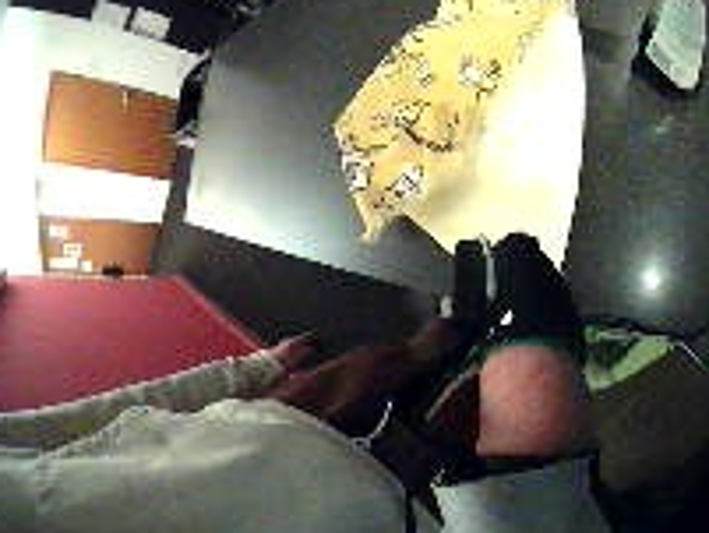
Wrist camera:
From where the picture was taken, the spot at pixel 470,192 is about 27.7 cm away.
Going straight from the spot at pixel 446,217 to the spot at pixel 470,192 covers 3.9 cm.
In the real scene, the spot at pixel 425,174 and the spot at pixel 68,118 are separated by 404.0 cm, point to point.
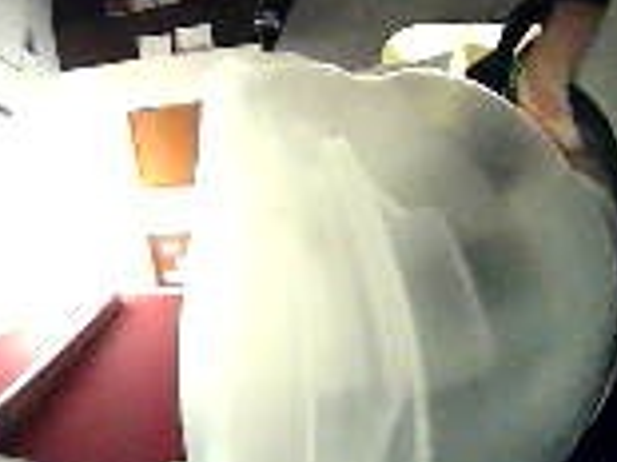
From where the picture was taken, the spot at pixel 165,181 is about 393.9 cm away.
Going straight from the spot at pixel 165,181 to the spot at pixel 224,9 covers 247.6 cm.
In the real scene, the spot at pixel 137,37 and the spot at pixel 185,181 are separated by 208.7 cm, point to point.
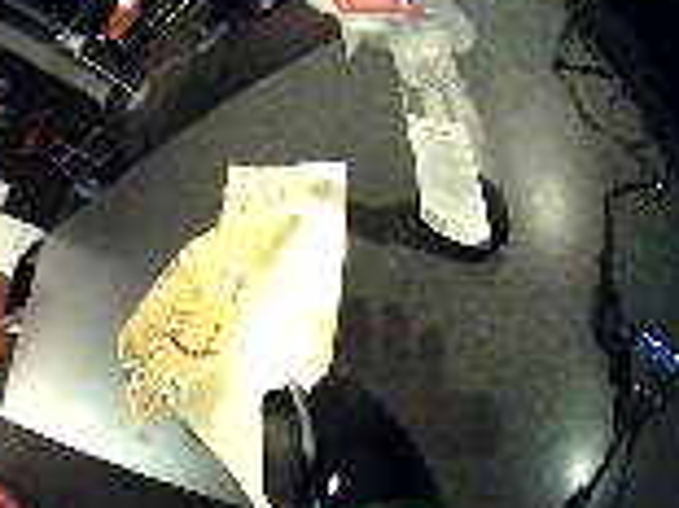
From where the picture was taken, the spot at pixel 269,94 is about 54.8 cm away.
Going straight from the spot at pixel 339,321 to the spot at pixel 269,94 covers 38.8 cm.
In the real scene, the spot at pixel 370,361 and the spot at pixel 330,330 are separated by 4.6 cm, point to point.
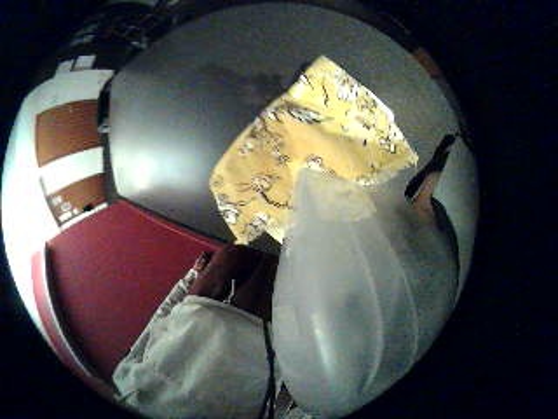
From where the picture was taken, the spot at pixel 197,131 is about 26.9 cm away.
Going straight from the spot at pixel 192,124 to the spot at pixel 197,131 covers 2.3 cm.
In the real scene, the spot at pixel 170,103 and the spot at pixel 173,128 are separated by 6.7 cm, point to point.
